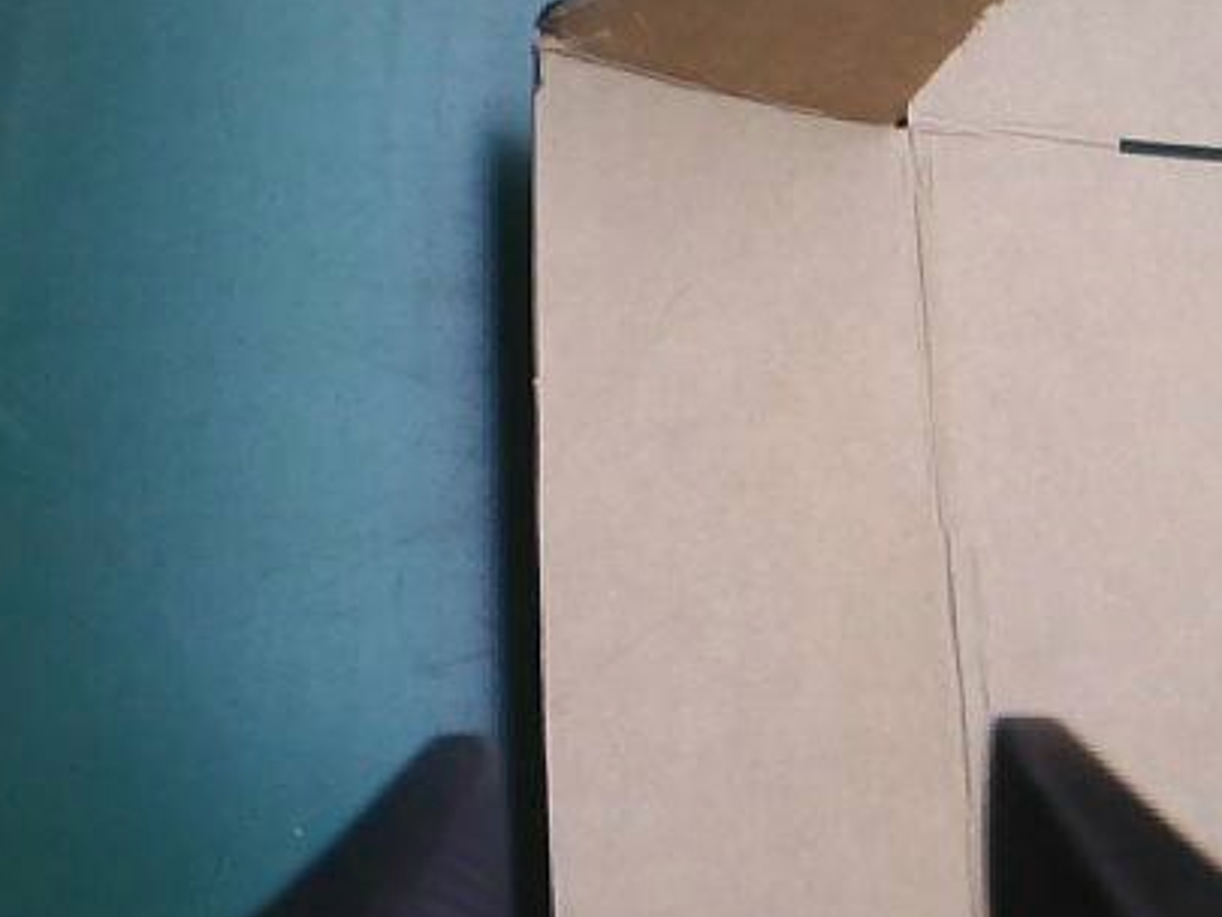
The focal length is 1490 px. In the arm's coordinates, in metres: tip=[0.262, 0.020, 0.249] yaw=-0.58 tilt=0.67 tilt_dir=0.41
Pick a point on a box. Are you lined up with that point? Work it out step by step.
Box: at (1139, 463)
Where the gripper would land, going straight down: (360, 779)
Gap right in the picture ≈ 0.189 m
Gap up in the picture ≈ 0.069 m
Picture right, in the arm's axes = (cos(yaw), sin(yaw)) = (cos(-0.58), sin(-0.58)) = (0.836, -0.548)
Picture up, in the arm's axes = (-sin(yaw), cos(yaw)) = (0.548, 0.836)
Move = gap right · picture right + gap up · picture up = 0.189 · (0.836, -0.548) + 0.069 · (0.548, 0.836) = (0.196, -0.046) m
Goal = tip + move = (0.262, 0.020) + (0.196, -0.046) = (0.458, -0.026) m
Distance to move = √(0.196² + (-0.046)²) = 0.201 m
Lined up (within 0.02 m)? 0.201 ≥ 0.02, so no
